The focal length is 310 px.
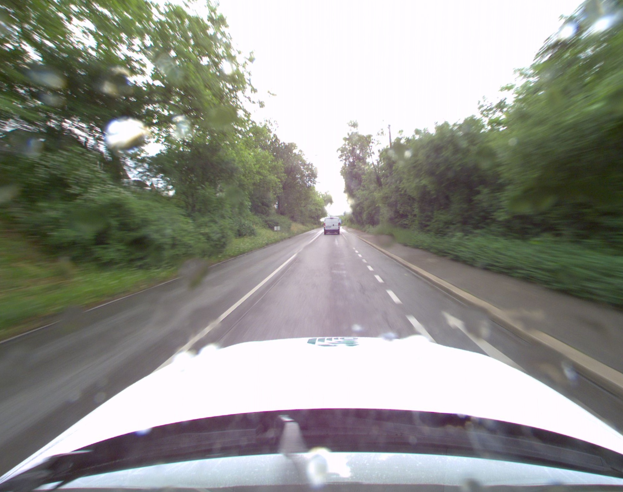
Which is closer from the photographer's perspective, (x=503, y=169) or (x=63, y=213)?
(x=503, y=169)

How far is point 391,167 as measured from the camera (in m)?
19.9

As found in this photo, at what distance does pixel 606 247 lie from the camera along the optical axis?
586 centimetres

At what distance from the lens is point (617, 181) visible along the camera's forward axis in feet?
17.4

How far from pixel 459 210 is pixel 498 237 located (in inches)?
92.4

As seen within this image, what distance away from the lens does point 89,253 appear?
9684 millimetres

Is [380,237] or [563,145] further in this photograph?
[380,237]

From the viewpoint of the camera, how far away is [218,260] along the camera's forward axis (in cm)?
1477

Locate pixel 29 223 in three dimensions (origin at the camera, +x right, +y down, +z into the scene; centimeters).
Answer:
(-825, -68, 960)

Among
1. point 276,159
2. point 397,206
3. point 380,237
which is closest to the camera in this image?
point 397,206

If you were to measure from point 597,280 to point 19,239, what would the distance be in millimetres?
12346

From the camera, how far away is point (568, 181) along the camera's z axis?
624cm

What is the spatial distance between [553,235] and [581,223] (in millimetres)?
1037

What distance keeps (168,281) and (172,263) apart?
0.98 m

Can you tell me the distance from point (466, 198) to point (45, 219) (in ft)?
43.8

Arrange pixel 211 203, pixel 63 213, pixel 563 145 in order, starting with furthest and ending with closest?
pixel 211 203
pixel 63 213
pixel 563 145

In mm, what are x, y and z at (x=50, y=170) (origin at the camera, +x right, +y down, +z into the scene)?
(-8185, -2394, 10100)

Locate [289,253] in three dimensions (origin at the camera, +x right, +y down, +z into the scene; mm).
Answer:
(-1091, 359, 16305)

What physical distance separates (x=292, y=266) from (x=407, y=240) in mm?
7848

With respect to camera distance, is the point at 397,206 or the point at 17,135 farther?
the point at 397,206

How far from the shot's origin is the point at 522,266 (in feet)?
21.6

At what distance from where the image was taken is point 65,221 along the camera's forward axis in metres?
9.18

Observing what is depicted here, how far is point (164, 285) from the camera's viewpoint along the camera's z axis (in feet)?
31.9
